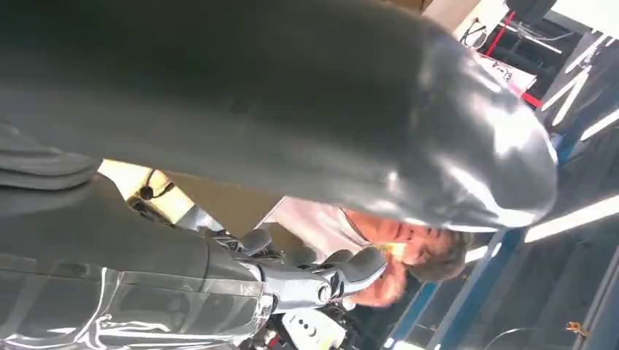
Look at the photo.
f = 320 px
**Question:** What distance is point (212, 203) from the camera at (m)? Answer in JSON.
**Answer:** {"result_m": 0.416}

**Question:** How far away does point (236, 203) sit from the point where this was shot (m)? Answer in JSON.
**Answer:** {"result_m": 0.404}

**Question:** Work out how far point (332, 310) is from the camera's viewpoint. Use m. Answer in JSON.
**Answer:** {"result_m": 2.066}

**Question:** distance from point (236, 203) to point (212, 203) (m)? Answer in JSON.
**Answer:** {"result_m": 0.036}

